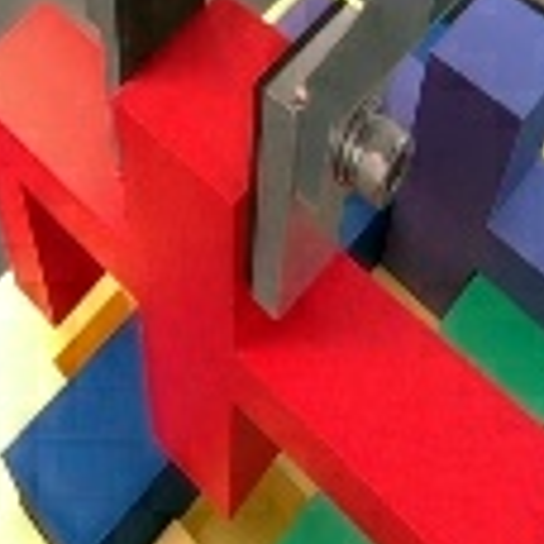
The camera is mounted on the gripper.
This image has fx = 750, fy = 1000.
3D distance between the spot at pixel column 326, row 360 and the spot at pixel column 54, row 355: 136 mm.
measured distance the spot at pixel column 422, row 312 to the spot at pixel column 307, row 336: 128 mm.
the spot at pixel column 422, row 312 depth value: 271 mm.
the spot at pixel column 326, row 360 camera range: 150 mm.
less depth (the spot at pixel column 307, row 336 vs the spot at pixel column 465, row 174): The spot at pixel column 307, row 336.
viewer distance to the spot at pixel column 59, row 97: 182 mm.
the spot at pixel column 54, row 355 distance from viewpoint: 254 mm.
the spot at pixel column 164, row 198 depth from viewpoint: 142 mm.
